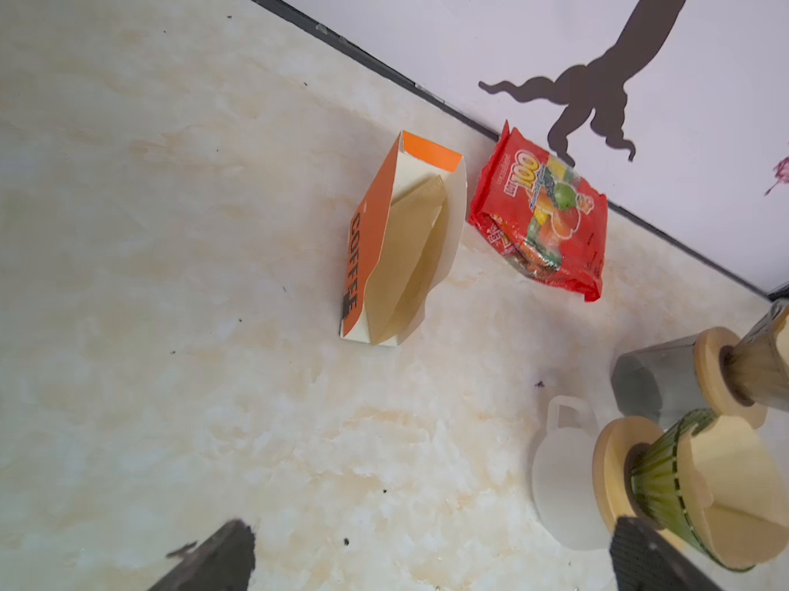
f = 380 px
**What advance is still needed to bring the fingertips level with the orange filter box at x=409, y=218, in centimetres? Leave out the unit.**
22.6

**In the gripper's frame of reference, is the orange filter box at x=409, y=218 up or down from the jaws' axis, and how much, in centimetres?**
up by 2.7

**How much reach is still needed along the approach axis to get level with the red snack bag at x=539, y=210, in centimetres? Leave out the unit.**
36.9

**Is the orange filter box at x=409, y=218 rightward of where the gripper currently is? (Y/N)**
N

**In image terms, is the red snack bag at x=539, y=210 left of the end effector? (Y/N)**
N

